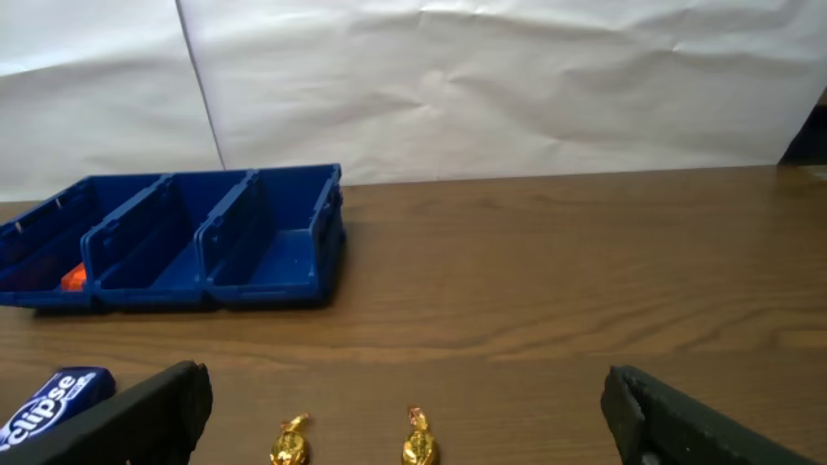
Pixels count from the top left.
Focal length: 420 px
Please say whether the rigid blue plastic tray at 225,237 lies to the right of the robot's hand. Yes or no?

no

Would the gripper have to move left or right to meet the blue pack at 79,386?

left

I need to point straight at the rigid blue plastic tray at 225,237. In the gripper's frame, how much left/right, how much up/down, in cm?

left by 17.5 centimeters / down by 11.0 centimeters

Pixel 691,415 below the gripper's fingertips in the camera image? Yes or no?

yes

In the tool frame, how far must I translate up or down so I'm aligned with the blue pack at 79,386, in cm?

down by 15.2 centimeters

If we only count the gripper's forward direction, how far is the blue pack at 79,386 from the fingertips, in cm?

12.6 centimeters

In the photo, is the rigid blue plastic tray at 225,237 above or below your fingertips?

above

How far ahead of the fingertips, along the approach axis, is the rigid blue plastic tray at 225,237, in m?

0.263 meters

